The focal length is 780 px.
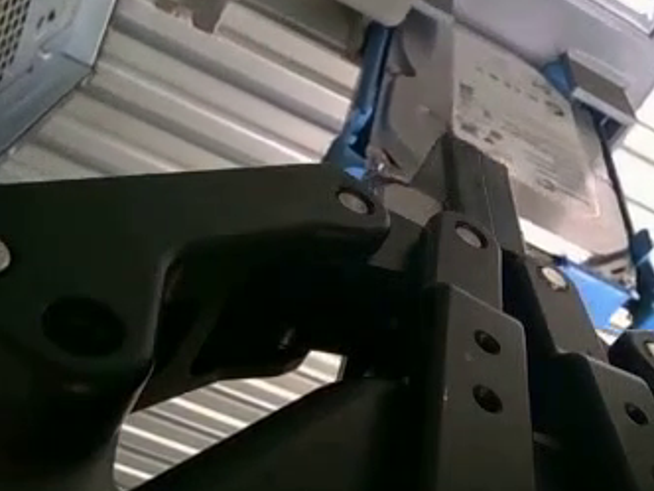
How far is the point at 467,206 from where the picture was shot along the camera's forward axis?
5.26 inches

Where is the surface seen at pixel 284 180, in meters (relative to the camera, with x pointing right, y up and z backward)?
(-0.006, 0.009, -0.108)

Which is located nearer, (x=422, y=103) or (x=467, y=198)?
(x=467, y=198)

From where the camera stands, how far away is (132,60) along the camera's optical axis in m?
0.384

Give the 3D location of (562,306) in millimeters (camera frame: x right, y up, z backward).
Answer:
(36, -9, -115)

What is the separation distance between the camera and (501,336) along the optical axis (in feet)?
0.306

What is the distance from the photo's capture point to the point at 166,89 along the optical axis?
39.0cm

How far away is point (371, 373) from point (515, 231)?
0.041 meters

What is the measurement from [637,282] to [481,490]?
0.198 meters

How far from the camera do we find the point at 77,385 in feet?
0.227

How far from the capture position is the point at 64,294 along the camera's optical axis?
7.6 centimetres

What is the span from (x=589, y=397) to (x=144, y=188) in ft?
0.188

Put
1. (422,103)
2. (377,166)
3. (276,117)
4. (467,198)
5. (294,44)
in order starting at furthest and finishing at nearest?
(276,117)
(294,44)
(422,103)
(377,166)
(467,198)

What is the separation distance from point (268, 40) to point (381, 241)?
0.277 m

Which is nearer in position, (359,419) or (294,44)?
(359,419)

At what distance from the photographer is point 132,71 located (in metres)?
0.388

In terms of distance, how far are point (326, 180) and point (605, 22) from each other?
261mm

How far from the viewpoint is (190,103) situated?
1.290ft

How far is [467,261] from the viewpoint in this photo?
109 millimetres

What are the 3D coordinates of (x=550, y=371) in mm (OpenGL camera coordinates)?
(29, -17, -101)

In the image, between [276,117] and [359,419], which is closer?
[359,419]

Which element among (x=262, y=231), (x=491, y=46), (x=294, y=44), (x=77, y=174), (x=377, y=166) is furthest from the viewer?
(x=77, y=174)

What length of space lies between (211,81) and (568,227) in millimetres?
208
